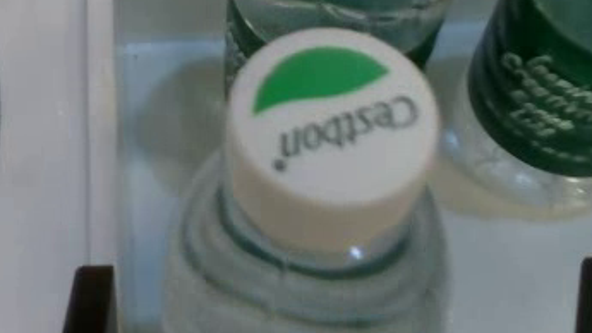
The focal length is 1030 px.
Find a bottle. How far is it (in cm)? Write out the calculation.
Location: (306, 290)
Edges: (172, 247), (445, 247)
Size in pixels = 445 − 172 = 273 px
Real size ≈ 5.0 cm
Distance = focal length × real size / size in pixels = 1030 × 5.0 / 273 = 18.9 cm
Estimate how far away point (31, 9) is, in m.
0.307
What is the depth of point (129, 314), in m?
0.337
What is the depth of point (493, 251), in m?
0.340
